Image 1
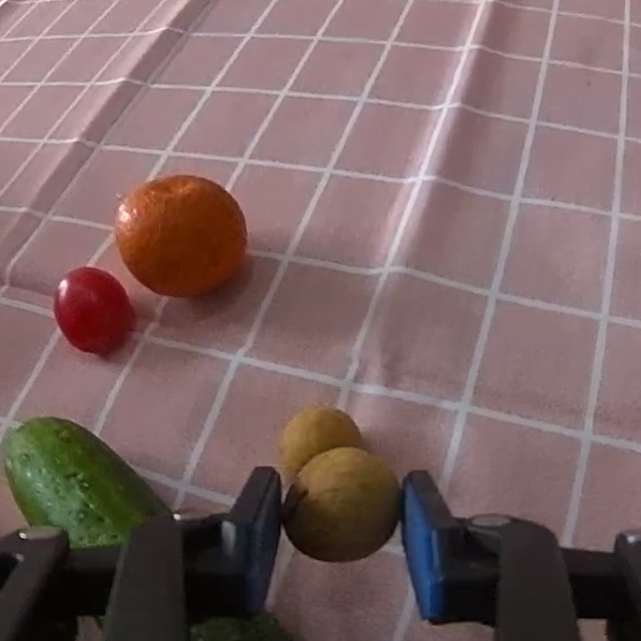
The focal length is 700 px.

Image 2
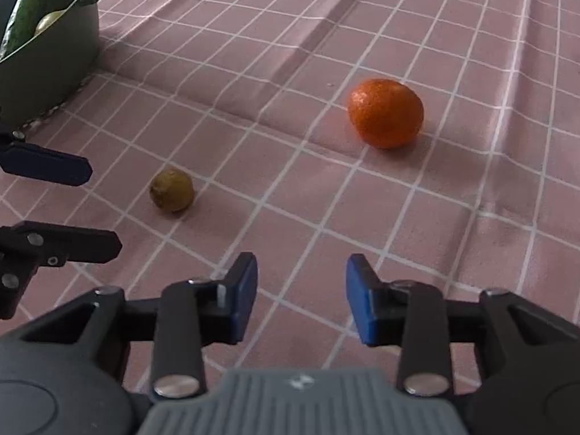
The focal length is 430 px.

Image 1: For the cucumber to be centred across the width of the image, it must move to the right.
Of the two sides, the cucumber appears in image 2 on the left.
